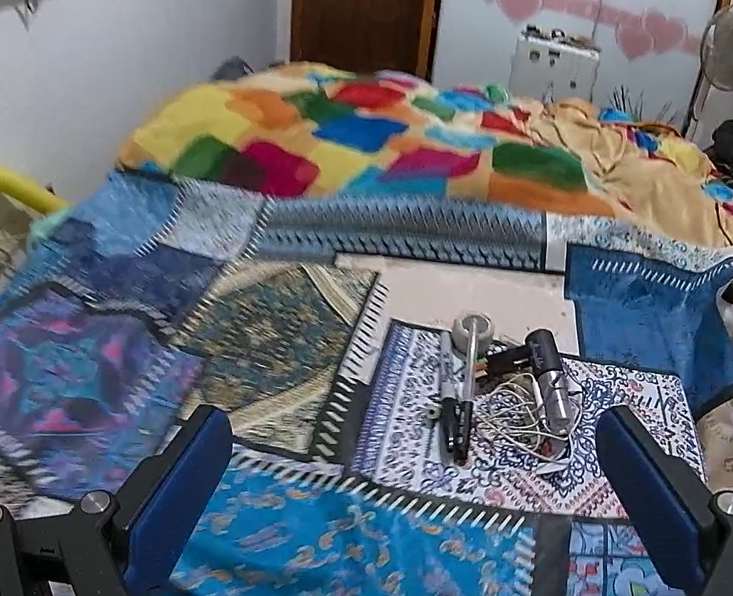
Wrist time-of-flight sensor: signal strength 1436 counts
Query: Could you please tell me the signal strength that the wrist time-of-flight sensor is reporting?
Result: The wrist time-of-flight sensor reports a signal strength of 1436 counts.
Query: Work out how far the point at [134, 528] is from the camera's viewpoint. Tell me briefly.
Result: Depth: 2.8 inches.
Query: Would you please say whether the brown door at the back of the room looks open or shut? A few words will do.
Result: It looks shut.
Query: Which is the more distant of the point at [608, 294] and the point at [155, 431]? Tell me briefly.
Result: The point at [608, 294], I'd say.
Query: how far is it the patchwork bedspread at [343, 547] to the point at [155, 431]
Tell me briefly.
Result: Just about 7.1 inches.
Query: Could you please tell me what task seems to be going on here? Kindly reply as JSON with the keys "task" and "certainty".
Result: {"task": "possibly picking up or sorting the small items lying on the patterned fabric", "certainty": "low"}
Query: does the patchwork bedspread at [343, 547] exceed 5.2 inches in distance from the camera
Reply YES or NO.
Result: YES
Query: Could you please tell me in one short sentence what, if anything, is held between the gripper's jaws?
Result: The gripper isn't holding anything, as its jaws are open and empty.
